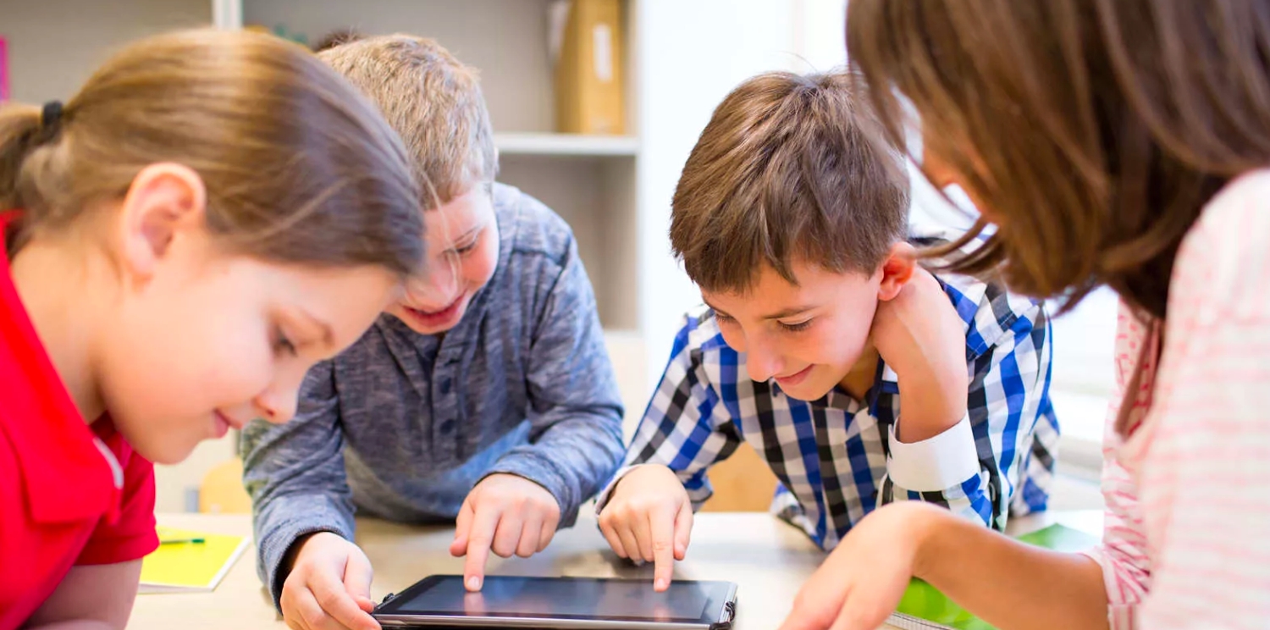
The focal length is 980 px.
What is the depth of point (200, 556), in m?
0.988
